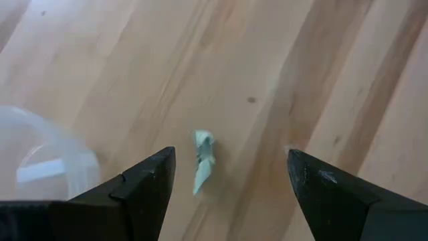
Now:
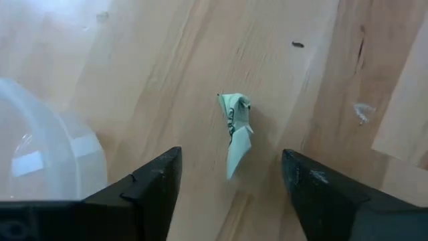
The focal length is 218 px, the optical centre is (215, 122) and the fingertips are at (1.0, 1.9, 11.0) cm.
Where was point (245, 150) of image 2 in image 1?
[207, 176]
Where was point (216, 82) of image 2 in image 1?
[191, 122]
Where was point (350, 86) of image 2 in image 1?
[283, 132]
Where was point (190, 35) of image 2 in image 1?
[175, 83]
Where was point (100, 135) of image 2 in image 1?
[98, 154]
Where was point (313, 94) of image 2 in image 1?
[258, 136]
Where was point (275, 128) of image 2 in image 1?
[230, 160]
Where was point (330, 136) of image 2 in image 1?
[266, 171]
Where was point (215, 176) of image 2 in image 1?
[184, 192]
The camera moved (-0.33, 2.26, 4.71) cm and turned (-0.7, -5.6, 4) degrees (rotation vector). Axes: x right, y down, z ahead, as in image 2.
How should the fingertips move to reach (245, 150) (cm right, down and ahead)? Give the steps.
Match in image 1: (207, 176)
Lens distortion: small
Corrected for the turn = (207, 176) rotated by (0.7, 5.6, -4) degrees = (232, 173)
Disparity in y = 173 - 150 = 23 px
Pixels from centre = 173 - 122 = 51 px
Depth = (focal length * move down - pixels from centre * move ahead) / disparity = (218 * 2.26 - 51 * 4.71) / 23 = (492.68 - 240.21) / 23 = 252.47 / 23 = 11.0 cm
Right of the camera = (x - centre x) * depth / focal length = (245 - 215) * 11.0 / 218 = 1.5 cm
Down from the camera = (y - centre y) * depth / focal length = (150 - 122) * 11.0 / 218 = 1.4 cm
Offset = (right, down, depth) - fingertips = (1.5, 1.4, 11.0) - (1.0, 1.9, 11.0) = (0.5, -0.5, 0.0) cm
Between the fingers? yes
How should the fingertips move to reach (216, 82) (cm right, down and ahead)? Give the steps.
Match in image 1: (191, 122)
Lens distortion: small
Corrected for the turn = (191, 122) rotated by (0.7, 5.6, -4) degrees = (212, 120)
Disparity in y = 120 - 82 = 38 px
Pixels from centre = 120 - 122 = -2 px
Depth = (focal length * move down - pixels from centre * move ahead) / disparity = (218 * 2.26 - (-2) * 4.71) / 38 = (492.68 - (-9.42)) / 38 = 502.1 / 38 = 13.2 cm
Right of the camera = (x - centre x) * depth / focal length = (216 - 215) * 13.2 / 218 = 0.1 cm
Down from the camera = (y - centre y) * depth / focal length = (82 - 122) * 13.2 / 218 = -2.4 cm
Offset = (right, down, depth) - fingertips = (0.1, -2.4, 13.2) - (1.0, 1.9, 11.0) = (-0.9, -4.3, 2.2) cm
Between the fingers? no
